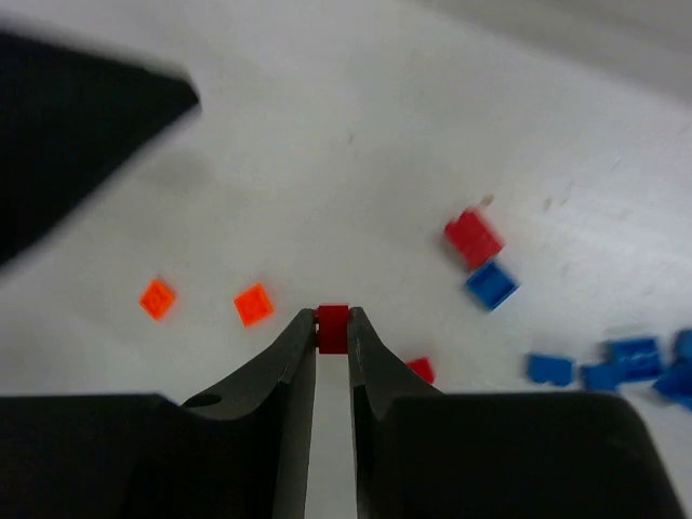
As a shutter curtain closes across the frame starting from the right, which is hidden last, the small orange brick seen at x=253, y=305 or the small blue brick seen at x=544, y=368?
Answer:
The small orange brick
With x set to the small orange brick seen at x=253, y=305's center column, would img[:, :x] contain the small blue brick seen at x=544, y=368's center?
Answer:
No
